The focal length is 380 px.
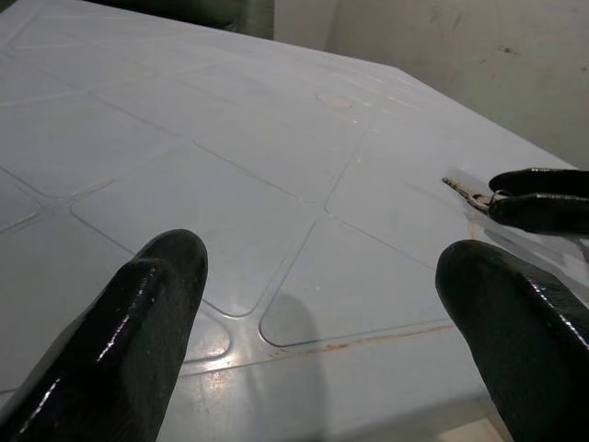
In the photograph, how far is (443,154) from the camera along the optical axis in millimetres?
415

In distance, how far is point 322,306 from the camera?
16.8 centimetres

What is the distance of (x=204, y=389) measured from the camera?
120 millimetres

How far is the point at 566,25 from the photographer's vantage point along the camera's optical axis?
858mm

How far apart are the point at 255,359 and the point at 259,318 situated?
0.78 inches

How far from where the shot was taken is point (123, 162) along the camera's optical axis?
0.737 ft

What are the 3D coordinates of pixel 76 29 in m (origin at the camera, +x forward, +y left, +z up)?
(0.451, 0.268, 0.229)

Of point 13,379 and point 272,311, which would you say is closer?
point 13,379

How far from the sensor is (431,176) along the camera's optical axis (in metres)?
0.348

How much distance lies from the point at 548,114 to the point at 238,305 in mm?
1001

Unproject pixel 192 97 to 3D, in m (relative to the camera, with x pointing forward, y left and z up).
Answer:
(0.357, 0.101, 0.117)

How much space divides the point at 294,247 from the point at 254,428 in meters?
0.099

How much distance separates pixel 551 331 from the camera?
0.206 ft

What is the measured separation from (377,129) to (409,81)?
16.43 inches

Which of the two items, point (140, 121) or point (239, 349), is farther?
point (140, 121)

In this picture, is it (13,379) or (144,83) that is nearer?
(13,379)

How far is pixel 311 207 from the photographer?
239mm

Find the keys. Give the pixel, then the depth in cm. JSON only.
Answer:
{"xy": [465, 192], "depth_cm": 33.3}
